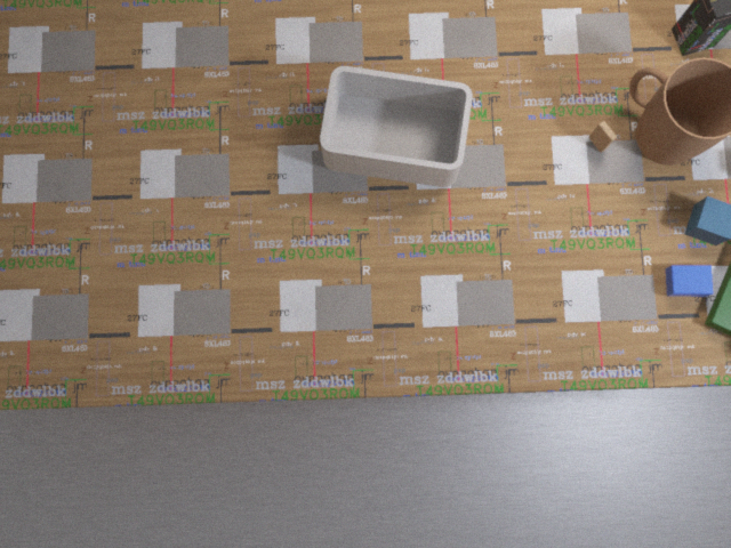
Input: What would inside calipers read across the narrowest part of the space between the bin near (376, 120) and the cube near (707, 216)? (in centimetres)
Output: 29.8 cm.
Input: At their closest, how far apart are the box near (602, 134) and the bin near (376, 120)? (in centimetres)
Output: 16.1 cm.
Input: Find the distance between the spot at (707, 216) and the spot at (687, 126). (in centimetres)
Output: 13.5 cm.
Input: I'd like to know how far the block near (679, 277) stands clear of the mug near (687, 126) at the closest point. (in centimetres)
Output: 13.1 cm.
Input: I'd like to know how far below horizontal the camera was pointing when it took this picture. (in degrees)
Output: 80°.
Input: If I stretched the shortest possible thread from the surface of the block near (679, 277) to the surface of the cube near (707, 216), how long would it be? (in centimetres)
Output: 3.4 cm.
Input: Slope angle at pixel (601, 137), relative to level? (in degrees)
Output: 89°.
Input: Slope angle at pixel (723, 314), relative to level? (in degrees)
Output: 1°.
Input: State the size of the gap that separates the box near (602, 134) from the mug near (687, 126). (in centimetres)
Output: 3.6 cm.
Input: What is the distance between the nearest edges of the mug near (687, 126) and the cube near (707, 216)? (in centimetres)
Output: 5.1 cm.
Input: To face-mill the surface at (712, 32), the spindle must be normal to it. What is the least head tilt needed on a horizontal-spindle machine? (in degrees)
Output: 0°.
